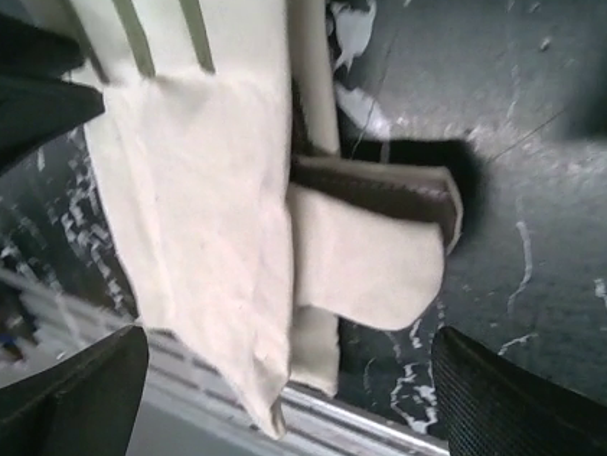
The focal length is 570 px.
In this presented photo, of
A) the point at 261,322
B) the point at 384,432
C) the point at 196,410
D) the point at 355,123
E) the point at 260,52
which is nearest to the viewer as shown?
the point at 260,52

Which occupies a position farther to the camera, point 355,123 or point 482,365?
point 355,123

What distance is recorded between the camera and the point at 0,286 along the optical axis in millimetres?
495

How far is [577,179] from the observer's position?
17.2 cm

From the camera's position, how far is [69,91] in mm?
220

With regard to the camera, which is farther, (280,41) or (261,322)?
(261,322)

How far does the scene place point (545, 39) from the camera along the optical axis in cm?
15.6

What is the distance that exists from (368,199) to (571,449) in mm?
131

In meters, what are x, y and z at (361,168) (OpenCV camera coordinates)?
(0.020, -0.021, 0.200)

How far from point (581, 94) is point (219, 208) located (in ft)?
0.475

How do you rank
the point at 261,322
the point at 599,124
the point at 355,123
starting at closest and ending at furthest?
the point at 599,124 → the point at 355,123 → the point at 261,322

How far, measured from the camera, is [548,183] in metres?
0.177

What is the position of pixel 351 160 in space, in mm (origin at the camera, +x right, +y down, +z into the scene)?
(18, -25, 214)

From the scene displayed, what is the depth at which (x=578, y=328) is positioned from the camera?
200 mm

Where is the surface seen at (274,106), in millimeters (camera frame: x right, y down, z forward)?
(-9, -40, 187)

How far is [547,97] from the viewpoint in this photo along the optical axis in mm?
164

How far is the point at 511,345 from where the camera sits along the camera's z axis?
0.221m

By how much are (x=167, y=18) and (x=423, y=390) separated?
194 millimetres

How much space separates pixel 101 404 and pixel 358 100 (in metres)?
0.132

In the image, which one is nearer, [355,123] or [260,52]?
[260,52]

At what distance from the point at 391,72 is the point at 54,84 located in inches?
4.96

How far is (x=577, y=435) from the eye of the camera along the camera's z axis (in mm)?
75
